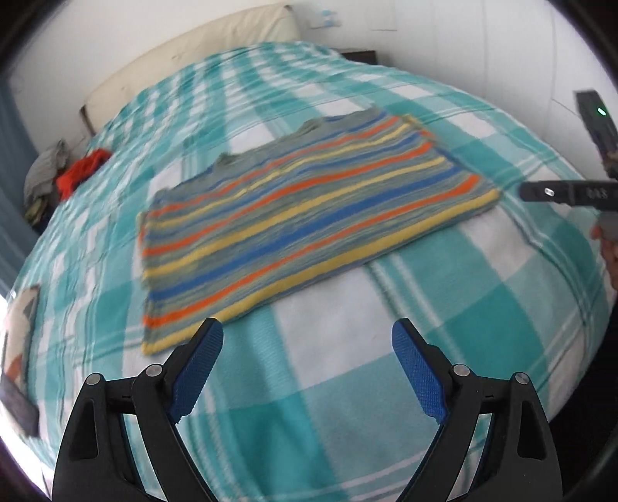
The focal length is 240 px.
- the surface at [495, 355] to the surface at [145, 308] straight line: 304 mm
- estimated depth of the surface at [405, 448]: 98 mm
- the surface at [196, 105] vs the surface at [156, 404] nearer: the surface at [156, 404]
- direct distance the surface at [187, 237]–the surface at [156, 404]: 218 mm
